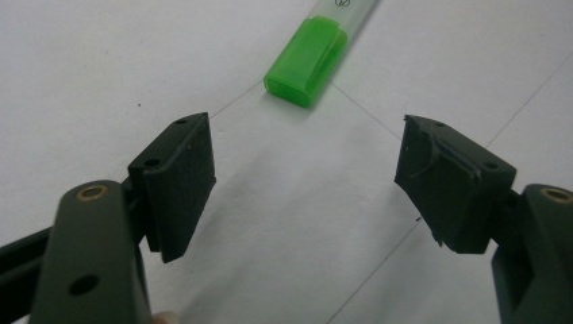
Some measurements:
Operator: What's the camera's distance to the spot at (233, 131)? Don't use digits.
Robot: thirteen centimetres
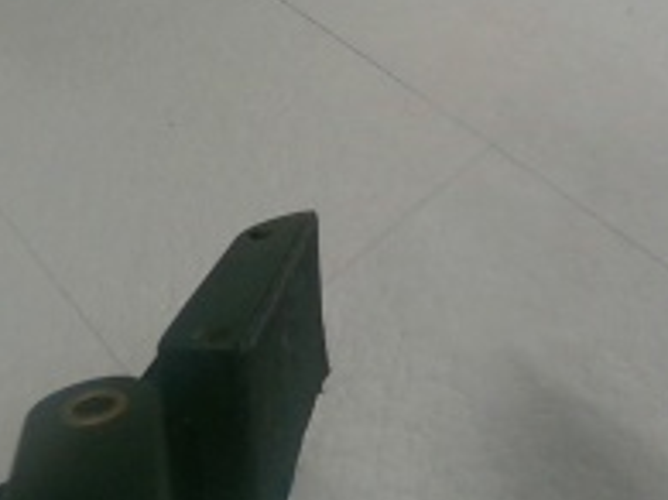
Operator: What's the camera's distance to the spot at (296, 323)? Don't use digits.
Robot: nine centimetres
